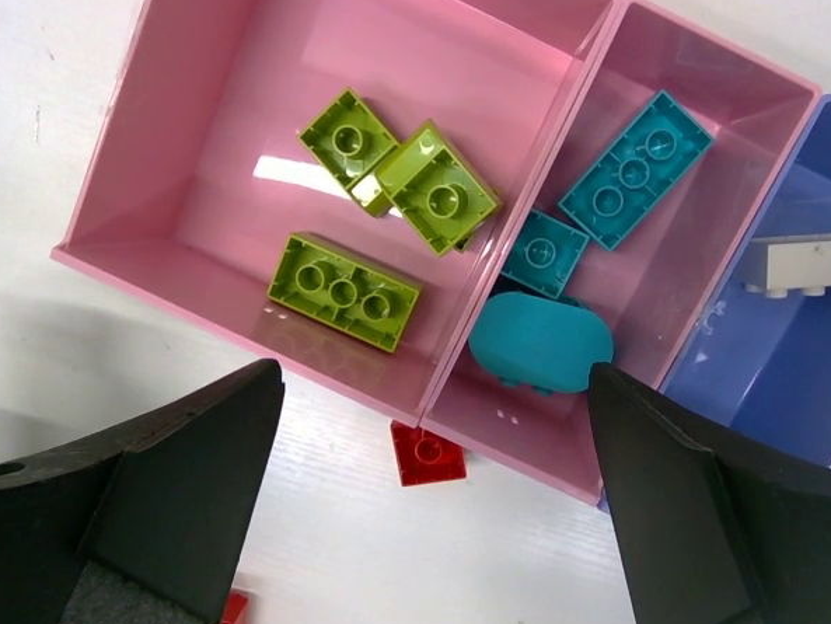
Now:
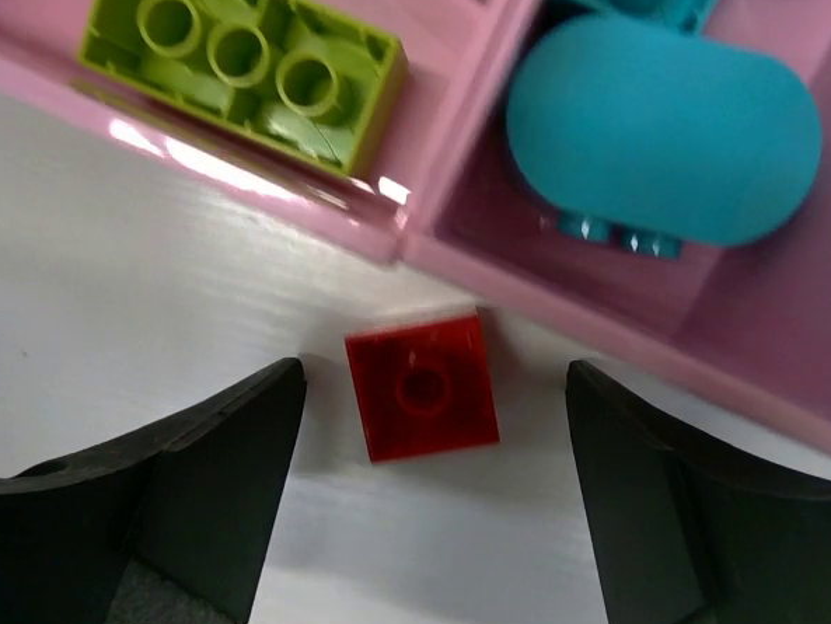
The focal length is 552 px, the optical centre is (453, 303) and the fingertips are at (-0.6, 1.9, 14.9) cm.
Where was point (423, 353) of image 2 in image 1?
[428, 435]
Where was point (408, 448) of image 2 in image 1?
[420, 479]
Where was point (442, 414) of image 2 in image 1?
[437, 464]
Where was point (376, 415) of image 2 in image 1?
[405, 462]
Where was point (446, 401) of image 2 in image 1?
[439, 458]
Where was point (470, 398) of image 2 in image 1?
[451, 456]
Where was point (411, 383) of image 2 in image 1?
[422, 448]
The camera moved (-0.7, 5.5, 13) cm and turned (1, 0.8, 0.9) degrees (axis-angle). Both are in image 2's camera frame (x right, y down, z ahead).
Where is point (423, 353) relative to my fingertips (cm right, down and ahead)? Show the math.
Match in image 1: (428, 435)
Lens distortion: small
Without the rotation = (428, 435) rotated by (-1, -0.8, -0.9) degrees = (422, 446)
Shift in y = 446 − 353 = 93 px
Pixels from centre = 446 − 303 = 143 px
Depth = (focal length × move down − pixels from centre × move ahead) / shift = (552 × 5.5 − 143 × 13) / 93 = (3036 − 1859) / 93 = 1177 / 93 = 12.7 cm
Right of the camera = (x − centre x) × depth / focal length = (423 − 453) × 12.7 / 552 = -0.7 cm
Down from the camera = (y − centre y) × depth / focal length = (353 − 303) × 12.7 / 552 = 1.2 cm
From the fingertips = (right, down, depth) − fingertips = (-0.7, 1.2, 12.7) − (-0.6, 1.9, 14.9) = (-0.1, -0.7, -2.2) cm
Between the fingers? no
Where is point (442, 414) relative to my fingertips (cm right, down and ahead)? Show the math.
Match in image 1: (437, 464)
Lens distortion: small
Without the rotation = (437, 464) rotated by (-1, -0.8, -0.9) degrees = (432, 475)
Shift in y = 475 − 414 = 61 px
Pixels from centre = 475 − 303 = 172 px
Depth = (focal length × move down − pixels from centre × move ahead) / shift = (552 × 5.5 − 172 × 13) / 61 = (3036 − 2236) / 61 = 800 / 61 = 13.1 cm
Right of the camera = (x − centre x) × depth / focal length = (442 − 453) × 13.1 / 552 = -0.3 cm
Down from the camera = (y − centre y) × depth / focal length = (414 − 303) × 13.1 / 552 = 2.6 cm
From the fingertips = (right, down, depth) − fingertips = (-0.3, 2.6, 13.1) − (-0.6, 1.9, 14.9) = (0.3, 0.7, -1.8) cm
Between the fingers? yes
